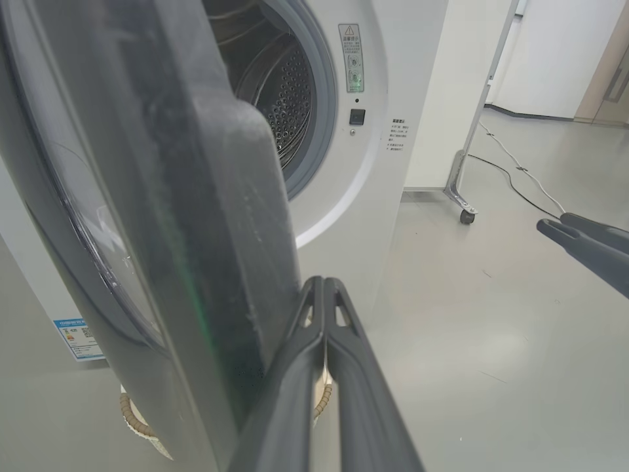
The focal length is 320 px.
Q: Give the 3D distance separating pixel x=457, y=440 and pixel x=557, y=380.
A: ~28.9 cm
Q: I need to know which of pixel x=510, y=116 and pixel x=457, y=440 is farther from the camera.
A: It's pixel x=510, y=116.
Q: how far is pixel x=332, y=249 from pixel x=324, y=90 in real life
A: Approximately 24.3 cm.
